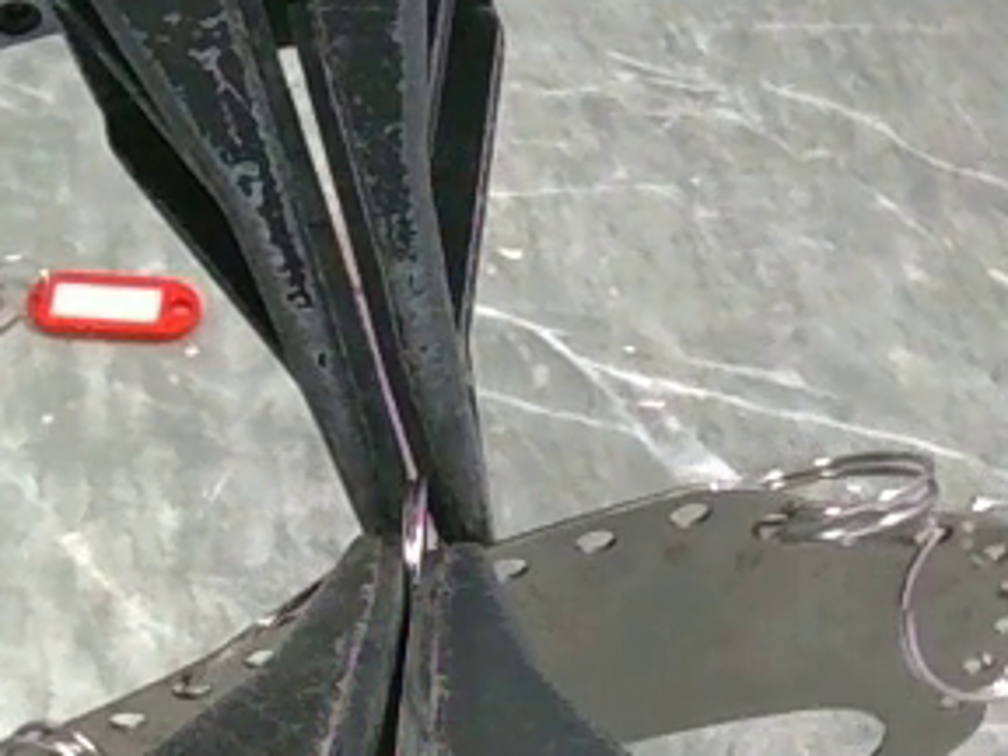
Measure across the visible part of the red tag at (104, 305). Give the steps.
Actual size ≈ 4.8 cm
Opposite edges: (30, 300), (201, 312)
Apparent size = √((201 - 30)² + (312 - 300)²) = 171 px
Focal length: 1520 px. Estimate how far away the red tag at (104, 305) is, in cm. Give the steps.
Distance from the camera = focal length × actual size / apparent size = 1520 × 4.8 / 171 = 42.7 cm
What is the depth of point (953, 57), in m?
0.550
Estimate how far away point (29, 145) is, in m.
0.473
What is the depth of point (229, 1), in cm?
13.9
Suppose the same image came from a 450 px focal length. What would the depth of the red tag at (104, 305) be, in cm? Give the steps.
Distance from the camera = focal length × actual size / apparent size = 450 × 4.8 / 171 = 12.6 cm
